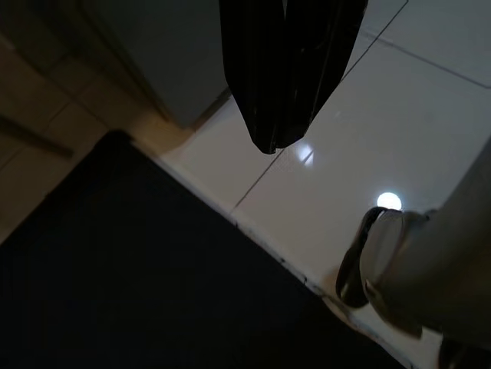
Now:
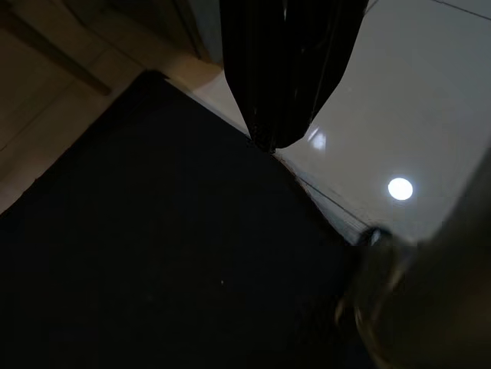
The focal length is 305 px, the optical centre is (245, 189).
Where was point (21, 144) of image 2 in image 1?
out of view
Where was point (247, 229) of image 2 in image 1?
[223, 326]
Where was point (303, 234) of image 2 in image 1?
[283, 331]
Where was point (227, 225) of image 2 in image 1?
[201, 322]
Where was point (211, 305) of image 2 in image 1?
out of view
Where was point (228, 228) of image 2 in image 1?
[202, 325]
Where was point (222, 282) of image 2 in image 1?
out of view
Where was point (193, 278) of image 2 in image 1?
out of view
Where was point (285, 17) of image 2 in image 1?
on the gripper
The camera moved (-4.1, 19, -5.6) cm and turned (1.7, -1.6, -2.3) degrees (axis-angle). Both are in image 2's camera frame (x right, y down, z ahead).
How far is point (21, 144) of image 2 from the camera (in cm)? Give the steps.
Match in image 1: out of view, so can't triangulate
Depth by eye ~ 86.0 cm
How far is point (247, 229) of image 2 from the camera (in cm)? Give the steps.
Match in image 1: (223, 326)
Lens distortion: small
Without the rotation = (223, 326) rotated by (-1.7, 1.6, 2.3) degrees = (226, 336)
Parallax in y = 336 - 229 = 107 px
Pixels from centre = 336 - 189 = 147 px
Depth = (focal length * move down - pixels from centre * move ahead) / parallax = (305 * 19 - 147 * (-5.6)) / 107 = (5795 - (-823.2)) / 107 = 6618.2 / 107 = 61.9 cm
